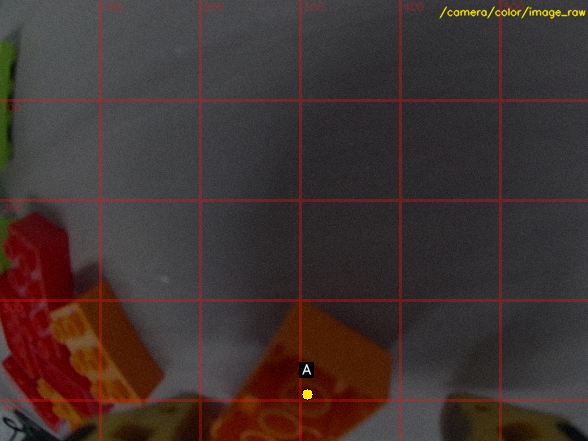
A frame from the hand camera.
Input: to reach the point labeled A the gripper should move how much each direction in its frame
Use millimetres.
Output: 8 millimeters to the left, 10 millimeters up and 0 millimeters forward.
